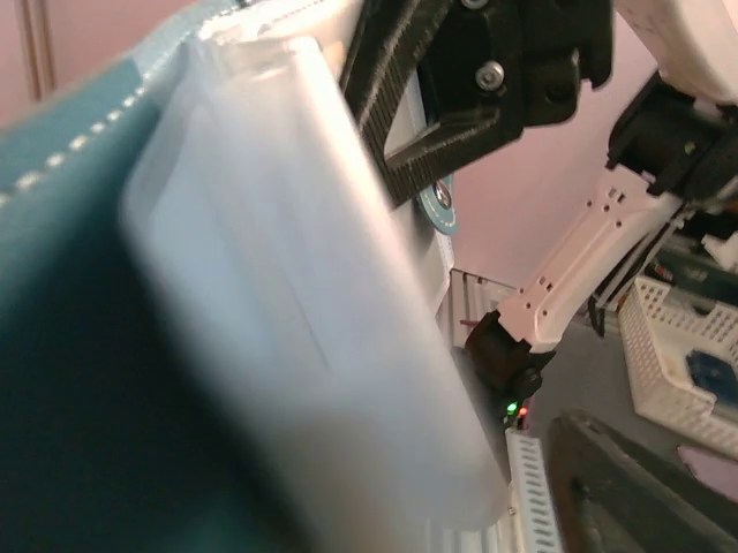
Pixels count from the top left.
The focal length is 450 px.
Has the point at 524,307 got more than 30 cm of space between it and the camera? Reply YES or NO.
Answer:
YES.
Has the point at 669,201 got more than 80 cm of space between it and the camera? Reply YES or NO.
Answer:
NO.
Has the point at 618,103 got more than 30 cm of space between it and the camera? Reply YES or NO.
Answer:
YES.
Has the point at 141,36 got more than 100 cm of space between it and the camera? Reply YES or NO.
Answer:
NO.
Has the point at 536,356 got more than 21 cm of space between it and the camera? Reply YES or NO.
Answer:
YES.
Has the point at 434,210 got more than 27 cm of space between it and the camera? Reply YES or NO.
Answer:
NO.
